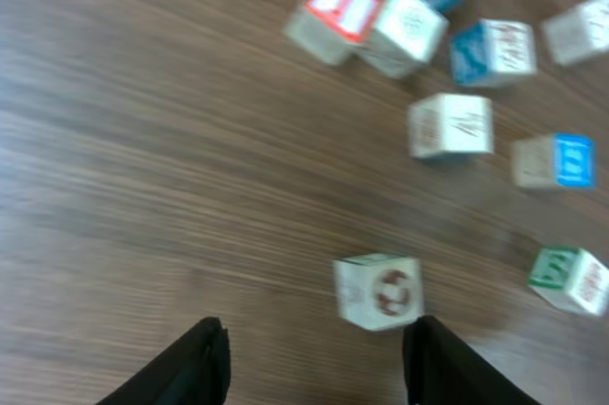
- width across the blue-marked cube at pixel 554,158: 3.1 cm
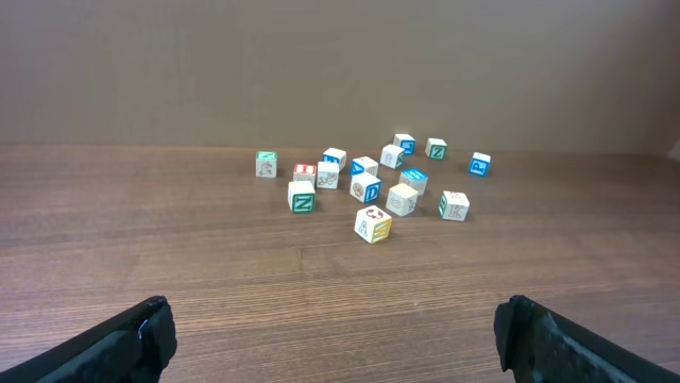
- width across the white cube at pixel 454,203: 3.7 cm
